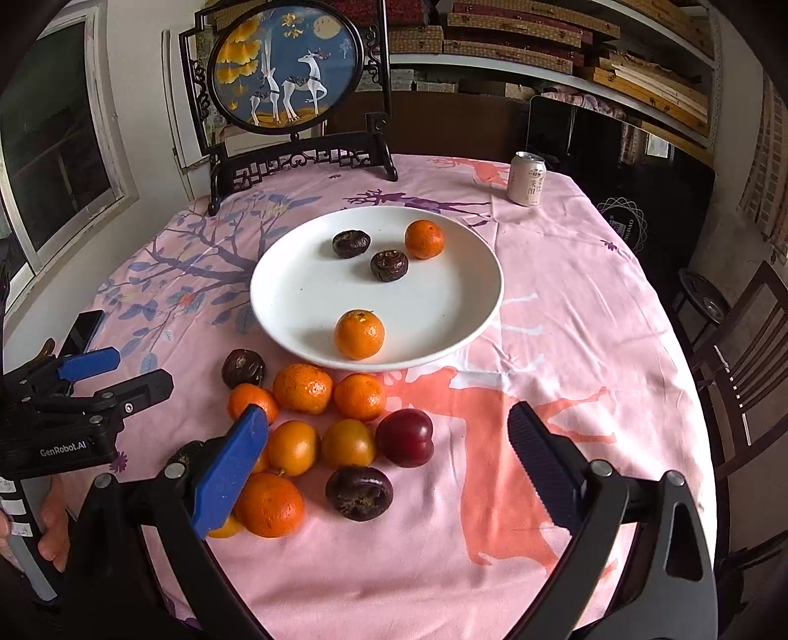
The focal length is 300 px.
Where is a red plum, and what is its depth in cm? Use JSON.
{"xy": [405, 437], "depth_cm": 17.8}
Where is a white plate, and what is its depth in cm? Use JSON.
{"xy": [296, 300], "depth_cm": 30.2}
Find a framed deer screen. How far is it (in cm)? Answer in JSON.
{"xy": [285, 99], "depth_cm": 44.6}
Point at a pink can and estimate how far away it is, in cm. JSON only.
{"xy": [527, 178], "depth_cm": 43.3}
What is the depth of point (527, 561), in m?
0.134
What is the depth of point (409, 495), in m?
0.179
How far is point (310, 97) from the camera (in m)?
0.457
